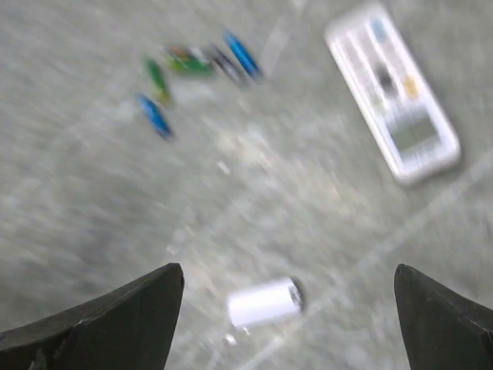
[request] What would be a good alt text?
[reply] A remote control, a white cylinder and several small colorful items lie scattered on a gray patterned surface.
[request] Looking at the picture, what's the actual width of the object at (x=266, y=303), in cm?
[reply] 3.0
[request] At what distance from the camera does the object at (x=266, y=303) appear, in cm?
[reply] 29.3
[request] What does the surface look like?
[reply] gray with a pale floral pattern
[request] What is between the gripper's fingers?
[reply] a small white cylindrical object
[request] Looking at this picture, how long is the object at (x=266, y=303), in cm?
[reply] 6.5
